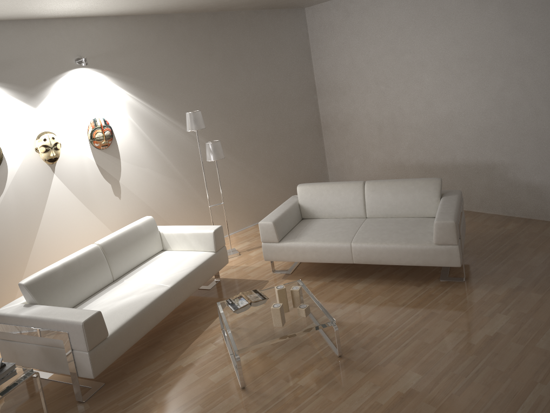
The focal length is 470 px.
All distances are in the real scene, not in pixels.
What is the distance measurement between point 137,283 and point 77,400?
957mm

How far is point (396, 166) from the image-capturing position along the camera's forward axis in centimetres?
624

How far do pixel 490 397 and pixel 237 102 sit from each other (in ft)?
14.1

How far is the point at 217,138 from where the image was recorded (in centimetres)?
586

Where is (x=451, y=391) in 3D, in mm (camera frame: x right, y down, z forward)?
(1009, 1040, 2916)

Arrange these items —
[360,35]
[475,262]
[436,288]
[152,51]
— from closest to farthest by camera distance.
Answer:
[436,288] → [475,262] → [152,51] → [360,35]

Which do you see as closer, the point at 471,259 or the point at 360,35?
the point at 471,259

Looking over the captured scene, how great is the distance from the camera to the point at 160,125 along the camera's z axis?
534 centimetres

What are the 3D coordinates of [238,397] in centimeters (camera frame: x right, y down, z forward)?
(-22, 117, 316)

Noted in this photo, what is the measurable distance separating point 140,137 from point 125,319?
2.32 meters

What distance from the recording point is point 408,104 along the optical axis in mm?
5796

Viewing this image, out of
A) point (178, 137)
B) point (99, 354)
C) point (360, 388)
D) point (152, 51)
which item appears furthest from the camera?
point (178, 137)

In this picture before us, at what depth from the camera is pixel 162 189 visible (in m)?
5.47

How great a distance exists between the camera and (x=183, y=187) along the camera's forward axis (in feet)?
18.5

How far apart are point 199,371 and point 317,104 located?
4.48m

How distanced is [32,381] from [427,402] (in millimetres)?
2755

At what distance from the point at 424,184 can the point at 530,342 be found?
168cm

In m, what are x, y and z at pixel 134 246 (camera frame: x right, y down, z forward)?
(-1.29, 0.36, 4.46)

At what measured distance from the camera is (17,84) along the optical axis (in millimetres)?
4341

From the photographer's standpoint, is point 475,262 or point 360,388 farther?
point 475,262

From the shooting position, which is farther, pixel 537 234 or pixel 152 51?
pixel 152 51

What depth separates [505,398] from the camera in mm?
2794

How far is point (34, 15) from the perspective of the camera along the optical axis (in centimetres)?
416
